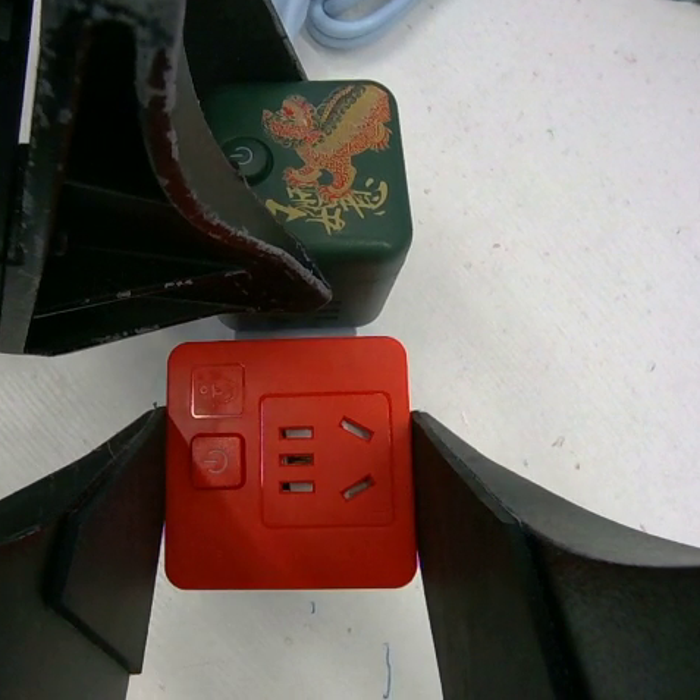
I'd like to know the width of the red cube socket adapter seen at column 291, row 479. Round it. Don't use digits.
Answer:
two inches
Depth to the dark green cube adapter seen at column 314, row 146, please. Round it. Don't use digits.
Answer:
six inches
